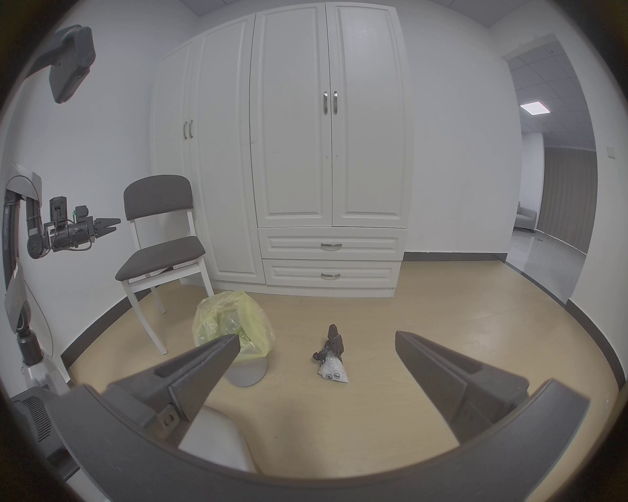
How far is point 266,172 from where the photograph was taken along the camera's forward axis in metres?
0.773

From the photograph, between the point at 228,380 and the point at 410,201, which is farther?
the point at 410,201

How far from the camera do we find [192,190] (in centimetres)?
83.4

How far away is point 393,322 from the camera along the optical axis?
79.6 centimetres

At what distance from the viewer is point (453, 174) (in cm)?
110.5

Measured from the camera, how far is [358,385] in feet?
1.672

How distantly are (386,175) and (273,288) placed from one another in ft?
2.949

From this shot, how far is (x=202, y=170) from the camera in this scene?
2.575 feet

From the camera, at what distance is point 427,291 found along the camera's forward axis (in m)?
1.015

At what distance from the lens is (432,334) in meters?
0.683

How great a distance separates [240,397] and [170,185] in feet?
3.423

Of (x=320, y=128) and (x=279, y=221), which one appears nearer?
(x=320, y=128)

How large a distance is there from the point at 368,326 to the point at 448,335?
420 millimetres

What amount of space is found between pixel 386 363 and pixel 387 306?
1.263 ft

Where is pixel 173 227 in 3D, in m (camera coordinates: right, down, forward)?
(-0.953, -0.163, 0.937)

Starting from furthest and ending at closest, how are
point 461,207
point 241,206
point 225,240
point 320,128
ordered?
point 461,207 → point 225,240 → point 241,206 → point 320,128

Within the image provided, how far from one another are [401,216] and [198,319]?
0.983 meters

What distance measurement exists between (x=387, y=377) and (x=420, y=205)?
4.236 ft

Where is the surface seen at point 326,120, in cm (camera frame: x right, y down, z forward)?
(5.5, -59.8, 65.4)

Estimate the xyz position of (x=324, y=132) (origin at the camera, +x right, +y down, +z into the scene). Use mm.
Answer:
(48, -546, 677)

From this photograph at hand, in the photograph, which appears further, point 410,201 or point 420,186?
point 420,186

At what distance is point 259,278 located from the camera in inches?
40.09

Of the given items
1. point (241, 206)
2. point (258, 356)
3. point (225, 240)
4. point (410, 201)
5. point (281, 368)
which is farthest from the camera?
point (225, 240)
